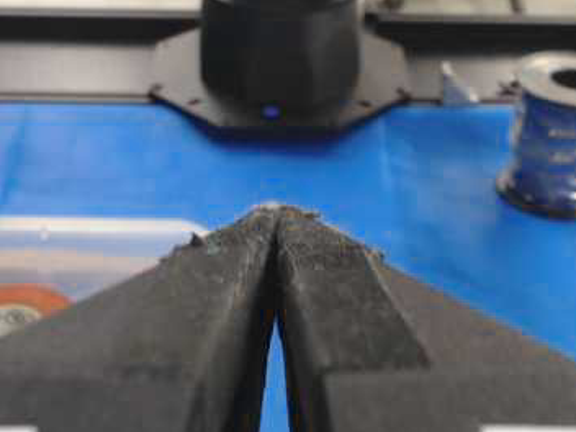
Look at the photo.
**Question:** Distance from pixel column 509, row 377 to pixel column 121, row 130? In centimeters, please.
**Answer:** 70.3

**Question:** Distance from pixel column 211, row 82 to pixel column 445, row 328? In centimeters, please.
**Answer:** 70.2

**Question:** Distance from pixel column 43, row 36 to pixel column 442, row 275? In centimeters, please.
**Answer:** 46.5

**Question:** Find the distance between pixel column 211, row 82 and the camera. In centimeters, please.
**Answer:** 79.4

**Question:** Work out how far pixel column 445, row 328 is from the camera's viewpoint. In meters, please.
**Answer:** 0.105

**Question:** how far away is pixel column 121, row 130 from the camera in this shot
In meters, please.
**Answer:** 0.773

